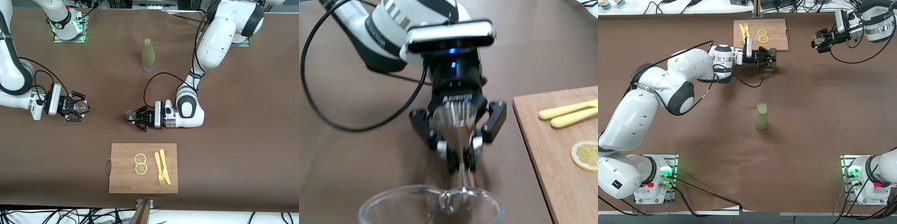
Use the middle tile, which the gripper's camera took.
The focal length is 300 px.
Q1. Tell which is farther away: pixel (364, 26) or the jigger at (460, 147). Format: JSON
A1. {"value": "pixel (364, 26)"}

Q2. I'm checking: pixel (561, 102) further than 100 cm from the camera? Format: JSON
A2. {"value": false}

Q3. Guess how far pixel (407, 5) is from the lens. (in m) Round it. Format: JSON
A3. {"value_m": 0.40}

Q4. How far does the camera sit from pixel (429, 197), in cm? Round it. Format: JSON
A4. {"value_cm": 15}

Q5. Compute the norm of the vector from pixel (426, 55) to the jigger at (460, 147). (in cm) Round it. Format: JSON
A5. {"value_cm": 12}

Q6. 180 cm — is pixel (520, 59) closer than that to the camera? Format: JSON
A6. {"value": true}

